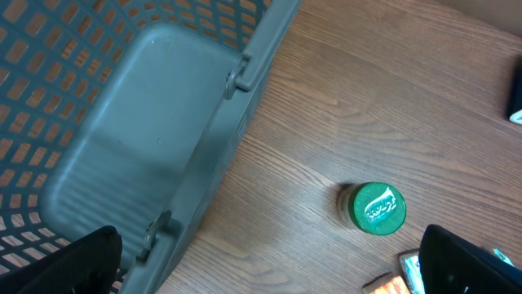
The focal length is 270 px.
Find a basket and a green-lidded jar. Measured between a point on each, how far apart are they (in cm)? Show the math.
Basket: pixel (134, 76), depth ≈ 44.2 cm
Green-lidded jar: pixel (370, 201), depth ≈ 32.6 cm
Offset in the image plane ≈ 39.3 cm
Depth offset = 44.2 − 32.6 = 11.6 cm
Straight-line distance = √(offset in the image plane² + depth offset²) = √(39.3² + 11.6²) = 41.0 cm
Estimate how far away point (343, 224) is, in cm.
40.5
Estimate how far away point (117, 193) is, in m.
0.41
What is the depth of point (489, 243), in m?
0.39
